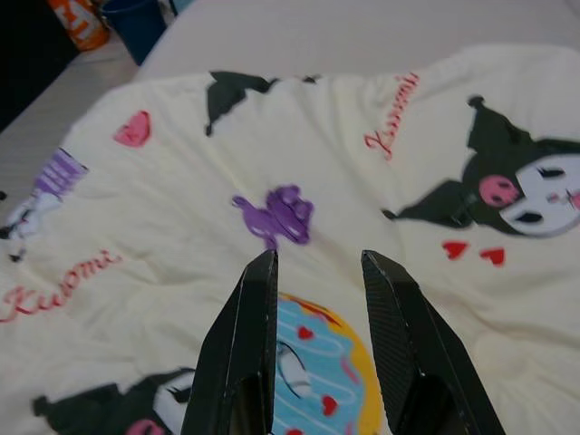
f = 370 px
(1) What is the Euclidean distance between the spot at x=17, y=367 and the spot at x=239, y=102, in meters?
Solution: 0.416 m
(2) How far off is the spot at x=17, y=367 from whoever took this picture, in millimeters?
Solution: 350 mm
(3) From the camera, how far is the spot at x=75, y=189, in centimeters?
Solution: 50.7 cm
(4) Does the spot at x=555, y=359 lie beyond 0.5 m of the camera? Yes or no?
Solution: No
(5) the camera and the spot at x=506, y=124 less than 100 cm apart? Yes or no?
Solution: Yes
